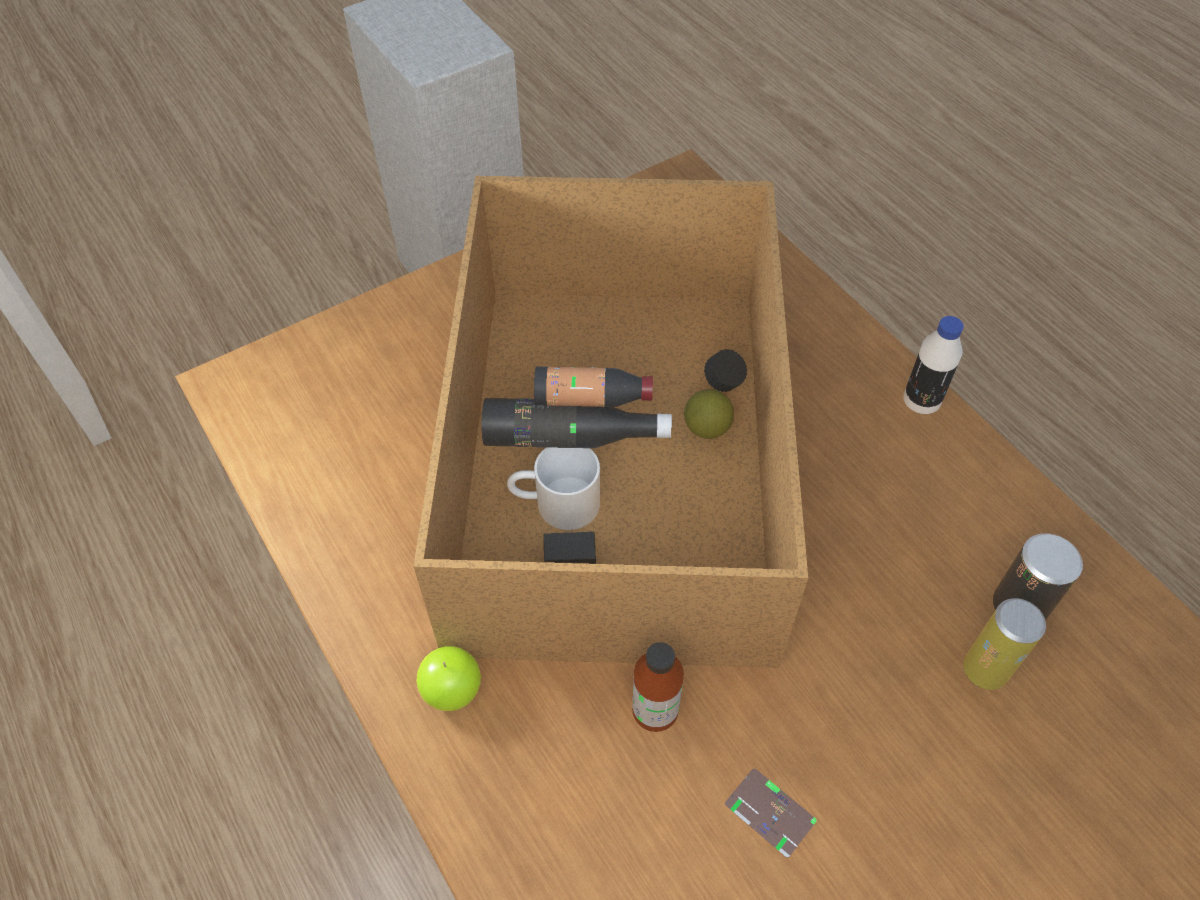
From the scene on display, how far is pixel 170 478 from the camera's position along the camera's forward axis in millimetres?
2418

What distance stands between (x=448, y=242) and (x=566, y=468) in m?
1.195

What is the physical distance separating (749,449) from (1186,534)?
1422mm

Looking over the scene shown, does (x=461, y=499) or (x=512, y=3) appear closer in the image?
(x=461, y=499)

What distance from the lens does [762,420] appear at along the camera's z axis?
1.382 metres

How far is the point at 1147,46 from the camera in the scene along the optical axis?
3.362 meters

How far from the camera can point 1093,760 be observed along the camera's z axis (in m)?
1.173

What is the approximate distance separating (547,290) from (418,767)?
28.74 inches

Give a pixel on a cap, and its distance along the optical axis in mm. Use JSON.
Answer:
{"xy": [725, 370], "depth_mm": 1390}

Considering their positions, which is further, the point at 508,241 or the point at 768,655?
the point at 508,241

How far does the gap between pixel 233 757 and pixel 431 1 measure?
1.601 m

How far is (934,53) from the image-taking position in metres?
3.348

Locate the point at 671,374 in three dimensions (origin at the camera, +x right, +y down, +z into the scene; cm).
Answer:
(10.2, -10.7, 149.6)

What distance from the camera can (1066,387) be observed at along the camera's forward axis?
2.557 meters

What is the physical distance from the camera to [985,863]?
3.641ft

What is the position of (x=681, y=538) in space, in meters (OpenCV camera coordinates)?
(0.104, 0.113, 1.339)

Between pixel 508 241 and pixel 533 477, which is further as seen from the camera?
pixel 508 241

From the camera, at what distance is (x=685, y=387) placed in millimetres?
1482
